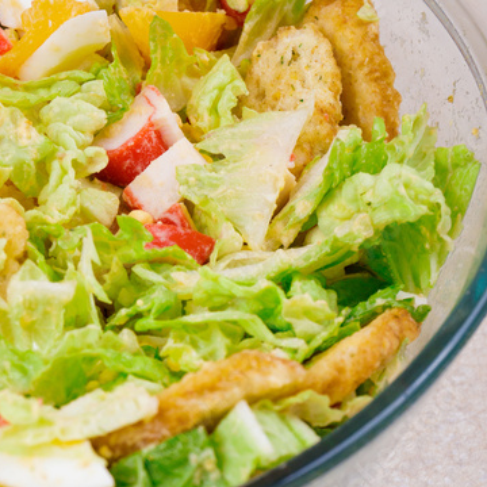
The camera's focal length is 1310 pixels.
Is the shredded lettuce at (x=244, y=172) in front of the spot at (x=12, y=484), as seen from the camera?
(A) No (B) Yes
A

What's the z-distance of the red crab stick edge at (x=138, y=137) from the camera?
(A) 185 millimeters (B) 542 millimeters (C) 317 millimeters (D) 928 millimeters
C

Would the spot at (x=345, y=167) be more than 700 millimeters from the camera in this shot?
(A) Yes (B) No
B

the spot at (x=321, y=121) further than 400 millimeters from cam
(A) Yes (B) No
B

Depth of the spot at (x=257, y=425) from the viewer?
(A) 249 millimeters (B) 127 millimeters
A

